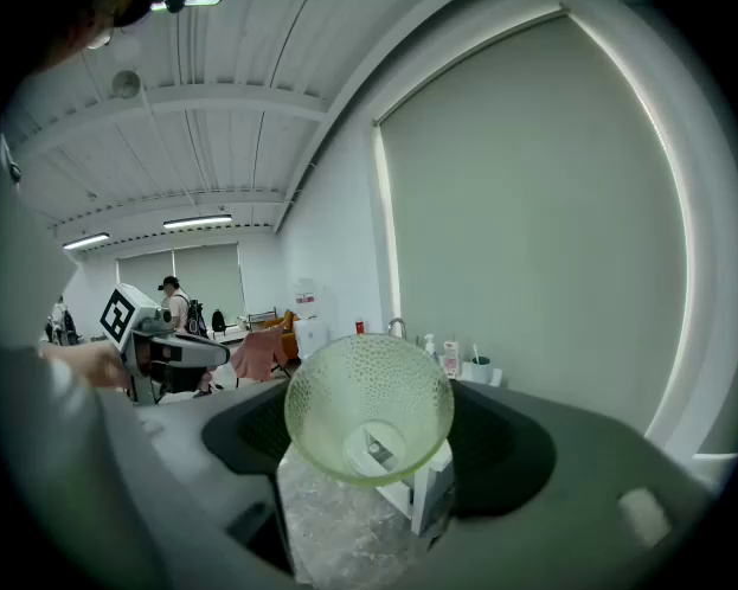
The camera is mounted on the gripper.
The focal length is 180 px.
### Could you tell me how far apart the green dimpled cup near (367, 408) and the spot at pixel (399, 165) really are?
Approximately 140.1 cm

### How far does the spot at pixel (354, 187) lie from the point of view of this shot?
Approximately 126.1 cm

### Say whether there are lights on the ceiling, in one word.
Yes

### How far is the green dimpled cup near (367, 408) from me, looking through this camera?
Approximately 9.4 cm

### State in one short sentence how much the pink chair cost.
I can't tell the chair's price from the photo.

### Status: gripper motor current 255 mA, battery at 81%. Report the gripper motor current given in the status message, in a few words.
255 mA

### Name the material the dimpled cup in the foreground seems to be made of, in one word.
Glass

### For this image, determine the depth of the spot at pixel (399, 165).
Approximately 107.7 cm

